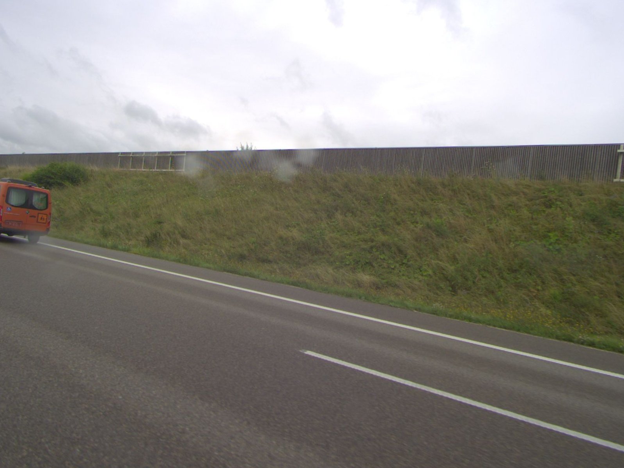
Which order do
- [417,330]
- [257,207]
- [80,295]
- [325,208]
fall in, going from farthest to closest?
[257,207] > [325,208] > [417,330] > [80,295]

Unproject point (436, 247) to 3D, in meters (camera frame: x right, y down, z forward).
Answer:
(5.67, 0.59, 17.66)

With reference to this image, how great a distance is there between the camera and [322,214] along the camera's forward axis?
877 inches

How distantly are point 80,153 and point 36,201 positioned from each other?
35686mm

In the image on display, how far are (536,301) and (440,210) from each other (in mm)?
7221

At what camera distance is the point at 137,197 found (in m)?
31.9

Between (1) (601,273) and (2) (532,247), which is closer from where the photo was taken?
(1) (601,273)

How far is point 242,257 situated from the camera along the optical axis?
20.5 m

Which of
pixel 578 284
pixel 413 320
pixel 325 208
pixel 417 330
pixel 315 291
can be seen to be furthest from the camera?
pixel 325 208

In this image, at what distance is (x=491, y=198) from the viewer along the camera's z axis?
1963 cm

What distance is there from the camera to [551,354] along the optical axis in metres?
7.78

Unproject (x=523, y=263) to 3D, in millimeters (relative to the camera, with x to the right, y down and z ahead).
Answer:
(8550, 1157, 15764)

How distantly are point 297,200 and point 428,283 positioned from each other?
1182 centimetres

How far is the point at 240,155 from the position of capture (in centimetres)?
3268

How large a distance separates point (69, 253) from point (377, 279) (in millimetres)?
12254

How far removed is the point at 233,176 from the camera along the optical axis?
101 feet

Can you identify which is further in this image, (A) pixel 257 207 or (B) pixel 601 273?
(A) pixel 257 207

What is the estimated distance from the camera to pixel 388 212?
21291 mm

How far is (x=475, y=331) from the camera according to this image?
9.24 meters

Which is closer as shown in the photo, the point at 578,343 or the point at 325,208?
the point at 578,343

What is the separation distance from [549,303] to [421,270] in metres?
4.76

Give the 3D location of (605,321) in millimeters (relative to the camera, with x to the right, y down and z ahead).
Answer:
(9307, 2693, 12424)

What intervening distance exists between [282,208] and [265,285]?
1188cm
